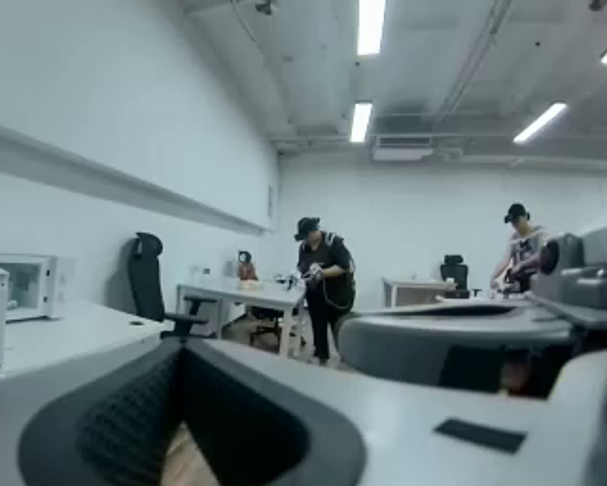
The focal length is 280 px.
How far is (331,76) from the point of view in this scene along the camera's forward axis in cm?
308.0

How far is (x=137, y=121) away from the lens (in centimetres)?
129.2

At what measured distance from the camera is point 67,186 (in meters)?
1.013

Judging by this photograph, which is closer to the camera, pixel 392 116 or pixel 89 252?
pixel 89 252

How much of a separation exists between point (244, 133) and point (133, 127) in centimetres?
209.3

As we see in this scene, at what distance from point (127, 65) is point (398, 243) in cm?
478.0

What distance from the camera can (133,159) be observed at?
1.303m

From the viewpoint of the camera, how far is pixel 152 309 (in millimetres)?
1558

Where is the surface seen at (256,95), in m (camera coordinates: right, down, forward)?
(-0.487, -1.815, 3.237)

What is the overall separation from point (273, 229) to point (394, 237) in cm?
205.0

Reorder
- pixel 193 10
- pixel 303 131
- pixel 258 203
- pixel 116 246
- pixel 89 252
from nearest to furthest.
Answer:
pixel 89 252, pixel 116 246, pixel 193 10, pixel 258 203, pixel 303 131

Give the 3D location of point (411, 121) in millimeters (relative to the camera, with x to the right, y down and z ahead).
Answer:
(1748, -1775, 4373)

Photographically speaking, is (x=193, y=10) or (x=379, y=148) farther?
(x=379, y=148)

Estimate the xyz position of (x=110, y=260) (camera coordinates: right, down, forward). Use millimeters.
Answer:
(-1079, 132, 1383)

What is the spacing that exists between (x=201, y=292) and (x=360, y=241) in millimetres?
3522

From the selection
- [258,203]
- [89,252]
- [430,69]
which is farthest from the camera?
[258,203]

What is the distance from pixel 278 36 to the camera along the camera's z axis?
232.3 centimetres

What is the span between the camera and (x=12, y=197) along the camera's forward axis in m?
0.727

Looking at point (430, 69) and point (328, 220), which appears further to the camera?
point (328, 220)

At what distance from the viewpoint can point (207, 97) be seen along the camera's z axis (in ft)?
7.129

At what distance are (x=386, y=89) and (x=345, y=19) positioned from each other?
4.786 ft

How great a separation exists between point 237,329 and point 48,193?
273.6cm

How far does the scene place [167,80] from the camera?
1554mm
